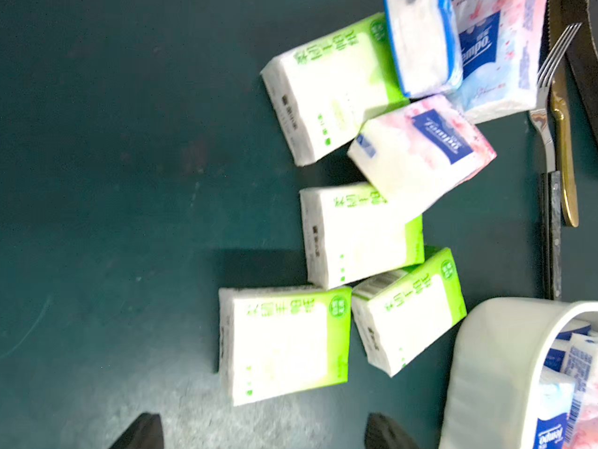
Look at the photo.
(1) How far away does the fork at (549, 200) sit from the point where this was shot?
Options: 27.1 centimeters | 44.9 centimeters | 16.4 centimeters | 9.9 centimeters
Solution: 27.1 centimeters
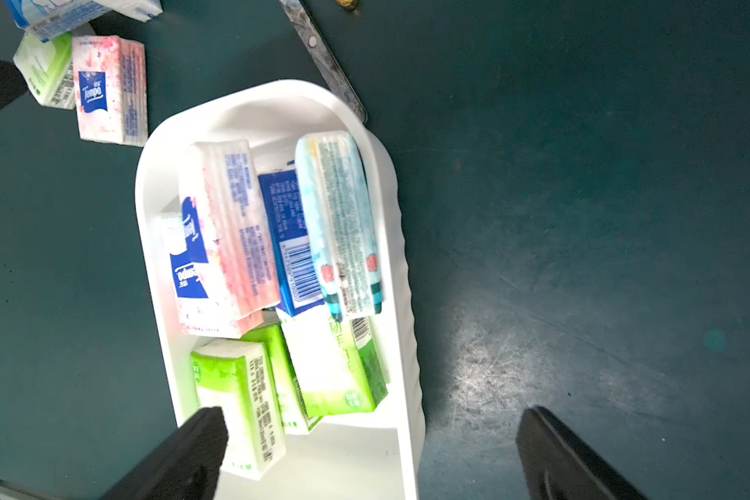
(2) How far away does the light blue pack at (333, 186) sit from the point where this was shot?
Options: 3.9 centimeters | 13.8 centimeters | 7.4 centimeters
Solution: 13.8 centimeters
